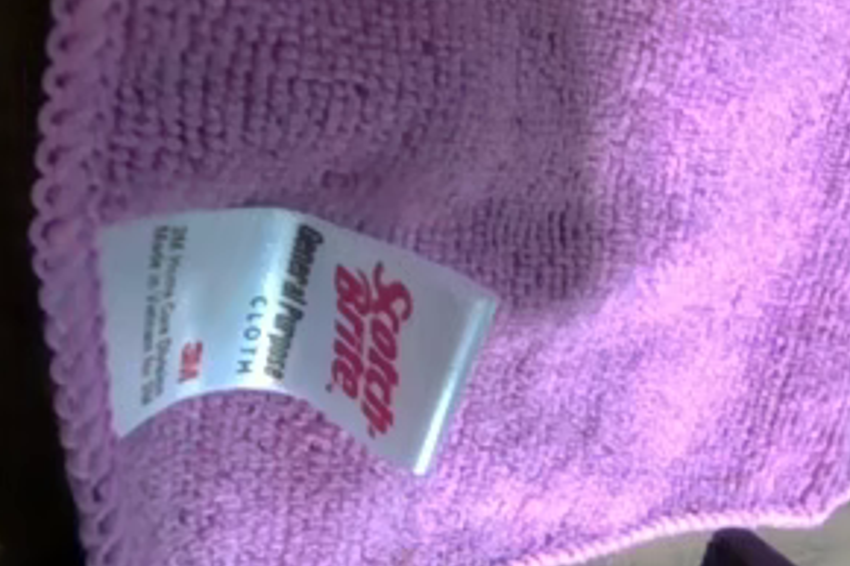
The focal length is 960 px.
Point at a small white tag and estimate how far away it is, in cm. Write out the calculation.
Position in the image: (262, 300)
Endpoints: (103, 310), (472, 357)
Span in the image = √((472 - 103)² + (357 - 310)²) = 372 px
True span ≈ 3.2 cm
Distance = focal length · true span / span in the image = 960 · 3.2 / 372 = 8.3 cm
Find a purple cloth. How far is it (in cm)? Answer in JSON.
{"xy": [710, 10], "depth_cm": 11.3}
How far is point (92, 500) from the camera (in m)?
0.08
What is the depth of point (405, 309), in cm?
8.3
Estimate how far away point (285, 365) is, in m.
0.09
